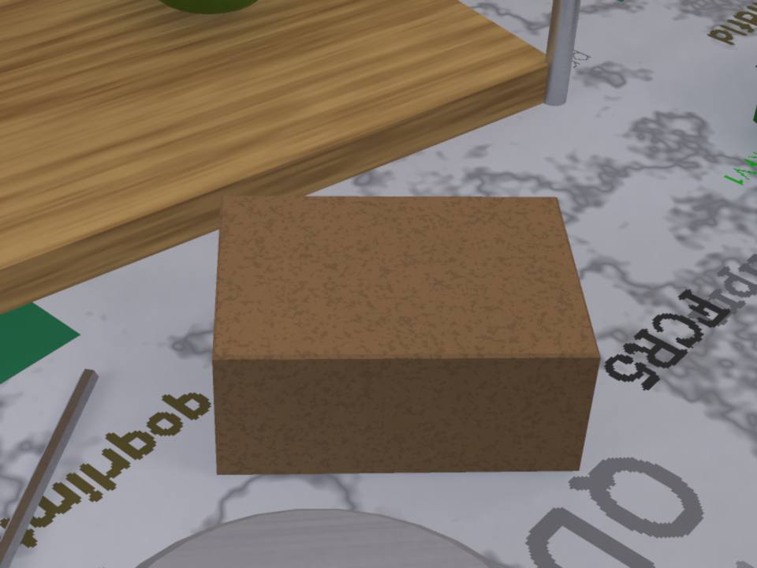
* **sensor-to-box at x=399, y=336 distance:** 347 millimeters
* **closest to lens, the spot at pixel x=509, y=537 or the spot at pixel x=156, y=181:** the spot at pixel x=509, y=537
* **the spot at pixel x=460, y=125 distance from lens:** 496 millimeters
